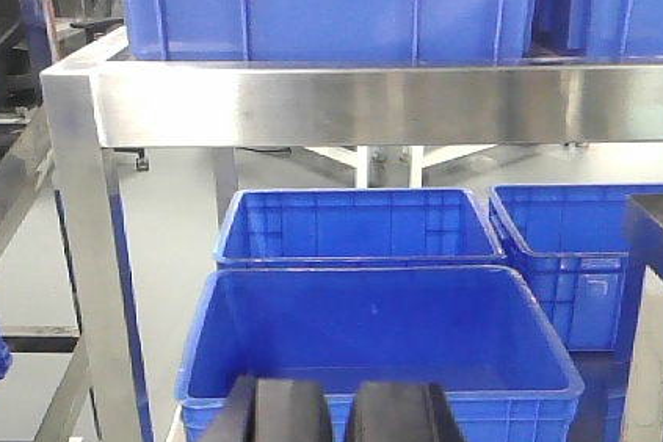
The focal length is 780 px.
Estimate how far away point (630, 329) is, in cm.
65.2
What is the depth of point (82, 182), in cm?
62.7
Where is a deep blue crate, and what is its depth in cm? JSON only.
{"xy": [460, 328], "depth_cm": 109.4}
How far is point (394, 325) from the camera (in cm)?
109.3
